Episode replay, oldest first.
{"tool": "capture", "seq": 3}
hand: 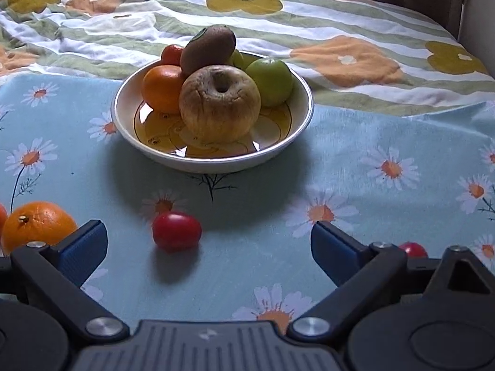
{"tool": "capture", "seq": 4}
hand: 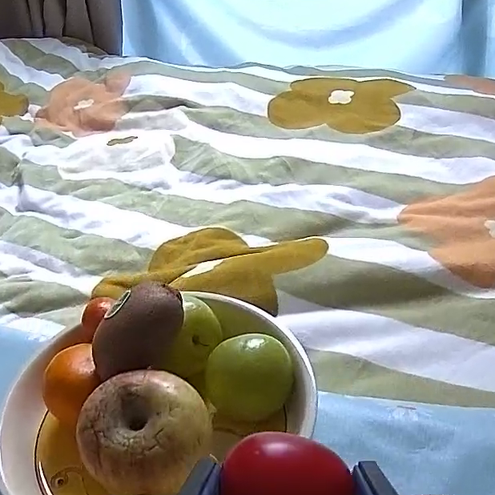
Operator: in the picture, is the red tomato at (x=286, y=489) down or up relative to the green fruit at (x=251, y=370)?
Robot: Down.
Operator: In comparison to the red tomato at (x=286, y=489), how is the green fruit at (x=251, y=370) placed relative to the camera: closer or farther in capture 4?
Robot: Farther.
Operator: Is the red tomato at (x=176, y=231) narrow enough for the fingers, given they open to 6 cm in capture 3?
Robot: Yep.
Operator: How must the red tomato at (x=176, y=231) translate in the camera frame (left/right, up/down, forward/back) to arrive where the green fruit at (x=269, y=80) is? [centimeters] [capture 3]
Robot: Right 8.4 cm; up 12.4 cm; forward 10.4 cm.
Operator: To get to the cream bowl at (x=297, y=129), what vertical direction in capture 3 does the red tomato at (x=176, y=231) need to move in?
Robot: Up.
